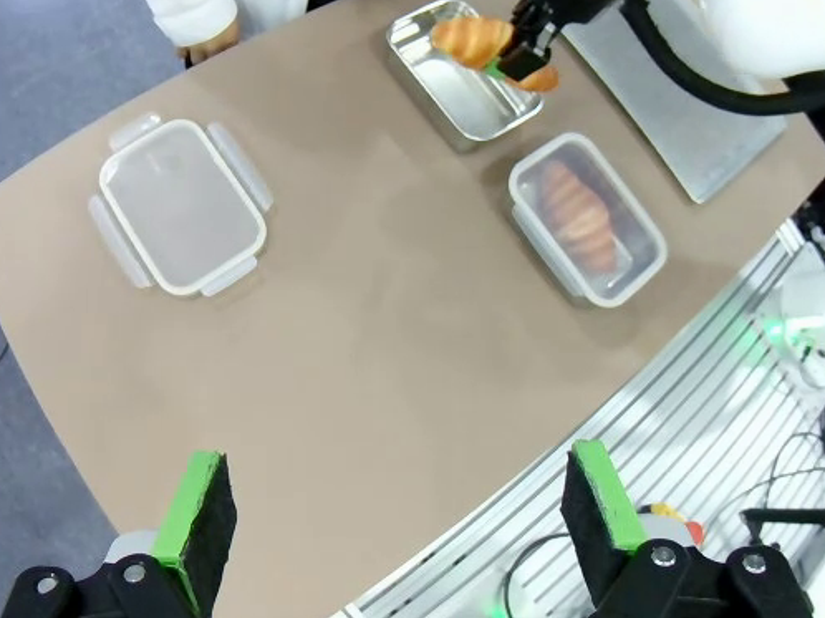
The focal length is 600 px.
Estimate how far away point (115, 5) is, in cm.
160.8
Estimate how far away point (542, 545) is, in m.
0.739
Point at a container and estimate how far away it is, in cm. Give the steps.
Location: (588, 216)
Endpoints: (530, 152), (635, 292)
Size in the image = √((635 - 530)² + (292 - 152)²) = 175 px
Real size ≈ 19.5 cm
Distance from the camera = focal length × real size / size in the image = 600 × 19.5 / 175 = 66.9 cm
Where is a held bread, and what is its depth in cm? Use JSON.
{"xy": [487, 42], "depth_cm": 55.3}
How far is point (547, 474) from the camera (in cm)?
77.0
